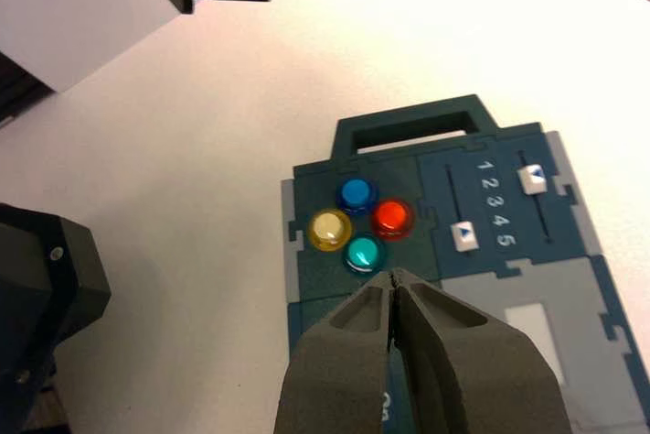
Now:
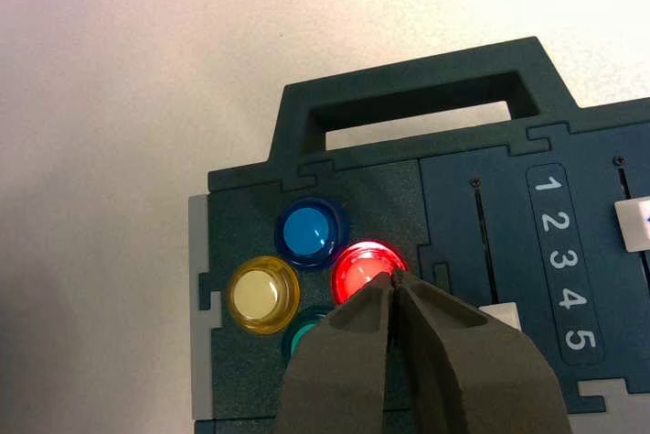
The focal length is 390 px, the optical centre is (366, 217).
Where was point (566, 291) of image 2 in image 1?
[497, 217]
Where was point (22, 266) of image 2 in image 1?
[126, 254]
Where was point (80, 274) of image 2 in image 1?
[172, 257]
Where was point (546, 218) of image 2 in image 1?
[485, 181]
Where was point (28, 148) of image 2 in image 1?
[134, 174]
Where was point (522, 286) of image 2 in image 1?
[474, 215]
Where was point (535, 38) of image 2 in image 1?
[475, 95]
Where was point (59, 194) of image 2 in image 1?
[157, 204]
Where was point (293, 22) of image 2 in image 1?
[327, 92]
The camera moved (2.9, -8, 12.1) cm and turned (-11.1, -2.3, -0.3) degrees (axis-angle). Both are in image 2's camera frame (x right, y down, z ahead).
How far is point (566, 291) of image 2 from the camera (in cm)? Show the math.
Match in image 1: (497, 217)
Lens distortion: small
Without the rotation = (497, 217) rotated by (11.1, 2.3, 0.3) degrees = (518, 141)
Disparity in y = 141 - 291 = -150 px
Pixels from centre = 141 - 217 = -76 px
Depth = (focal length × move down - pixels from centre × move ahead) / disparity = (390 × (-8) - (-76) × 12.1) / (-150) = (-3120 - (-919.6)) / (-150) = -2200.4 / (-150) = 14.7 cm
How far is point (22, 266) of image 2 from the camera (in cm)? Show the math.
Match in image 1: (126, 254)
Lens distortion: small
Without the rotation = (126, 254) rotated by (11.1, 2.3, 0.3) degrees = (147, 177)
Disparity in x = 147 - 22 = 125 px
Pixels from centre = 147 - 366 = -219 px
Depth = (focal length × move right - pixels from centre × move ahead) / disparity = (390 × 2.9 - (-219) × 12.1) / 125 = (1131 - (-2649.9)) / 125 = 3780.9 / 125 = 30.2 cm
